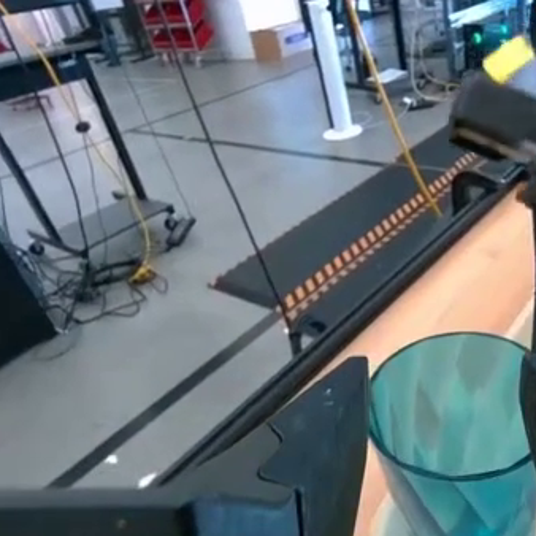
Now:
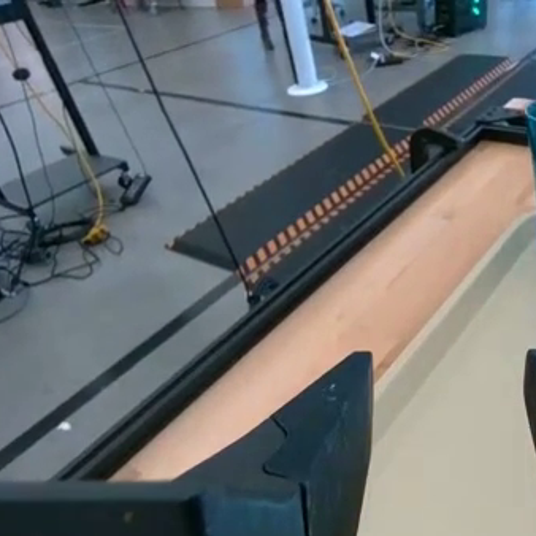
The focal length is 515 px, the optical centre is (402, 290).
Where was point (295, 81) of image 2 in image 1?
[331, 126]
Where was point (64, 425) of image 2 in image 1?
[111, 459]
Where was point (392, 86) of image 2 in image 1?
[424, 128]
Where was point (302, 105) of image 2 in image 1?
[338, 148]
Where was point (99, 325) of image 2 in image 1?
[144, 361]
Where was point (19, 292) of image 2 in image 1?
[72, 329]
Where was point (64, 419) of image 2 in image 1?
[111, 453]
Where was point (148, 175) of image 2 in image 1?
[192, 217]
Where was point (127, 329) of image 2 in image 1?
[171, 365]
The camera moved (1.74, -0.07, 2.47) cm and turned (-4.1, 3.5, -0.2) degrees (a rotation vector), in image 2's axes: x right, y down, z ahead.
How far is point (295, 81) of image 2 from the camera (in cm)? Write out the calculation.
In image 1: (331, 126)
Lens distortion: small
With the camera's turn undone = (331, 126) rotated by (4.1, -3.5, 0.2) degrees = (297, 82)
Disparity in x = 297 - 295 = 2 px, too small to triangulate
Depth by eye ≈ 395.9 cm
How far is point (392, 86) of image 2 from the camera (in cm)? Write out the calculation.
In image 1: (424, 128)
Lens distortion: small
With the camera's turn undone = (424, 128) rotated by (4.1, -3.5, 0.2) degrees = (393, 87)
Disparity in x = 393 - 392 = 1 px, too small to triangulate
Depth by eye ≈ 369.5 cm
